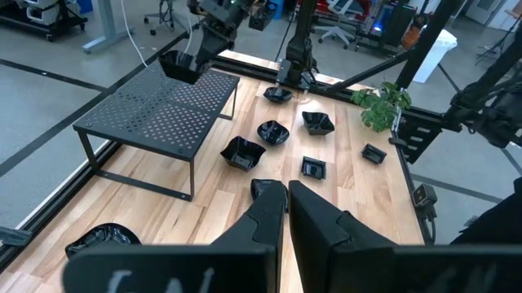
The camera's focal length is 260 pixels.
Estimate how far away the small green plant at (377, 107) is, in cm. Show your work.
Real size ≈ 16.7 cm
Edge pixels: (361, 114), (409, 95)
Size in the image = √((409 − 361)² + (114 − 95)²) = 52 px
Distance from the camera = focal length × real size ÷ size in the image = 260 × 16.7 ÷ 52 = 83.5 cm
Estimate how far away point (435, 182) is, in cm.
207.4
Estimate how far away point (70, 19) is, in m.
2.593
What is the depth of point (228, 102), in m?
0.825
